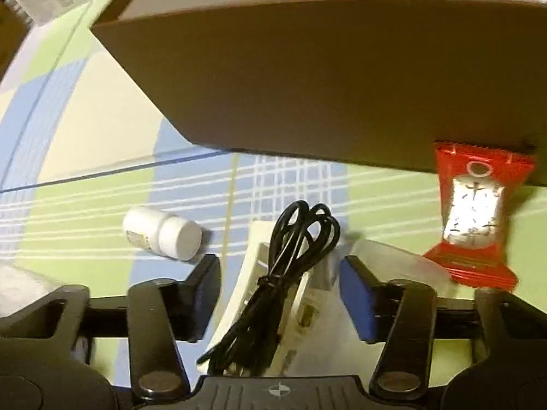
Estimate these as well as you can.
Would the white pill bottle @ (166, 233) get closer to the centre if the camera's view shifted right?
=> no
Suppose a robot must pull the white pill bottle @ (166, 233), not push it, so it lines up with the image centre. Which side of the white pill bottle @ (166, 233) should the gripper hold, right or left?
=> right
